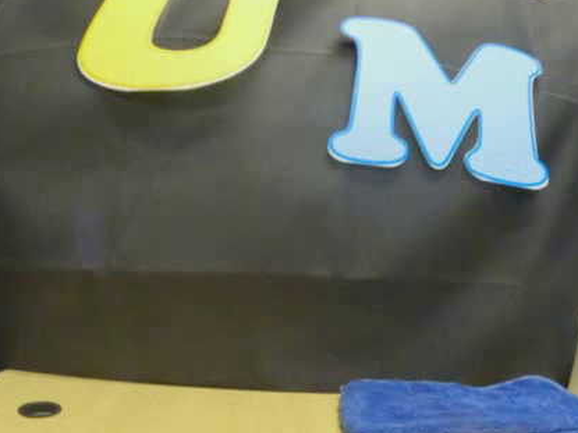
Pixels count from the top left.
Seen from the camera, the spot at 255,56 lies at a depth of 0.647 meters.
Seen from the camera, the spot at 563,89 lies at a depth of 0.726 meters.
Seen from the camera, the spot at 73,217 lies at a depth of 0.605 meters.
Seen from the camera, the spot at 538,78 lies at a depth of 0.725 meters.
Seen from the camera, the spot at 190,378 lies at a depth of 0.599 meters.
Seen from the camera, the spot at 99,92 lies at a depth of 0.627 meters.
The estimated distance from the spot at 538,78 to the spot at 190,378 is 0.850 meters.
